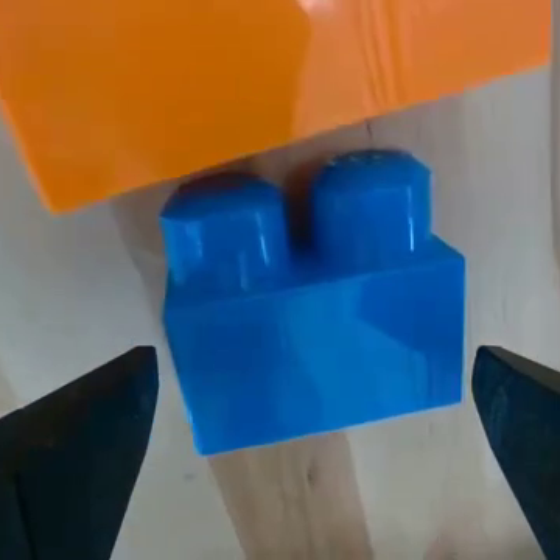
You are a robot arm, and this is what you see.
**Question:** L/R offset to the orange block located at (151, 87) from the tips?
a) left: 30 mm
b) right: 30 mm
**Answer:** a

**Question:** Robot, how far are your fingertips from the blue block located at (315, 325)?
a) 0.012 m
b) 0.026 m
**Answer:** a

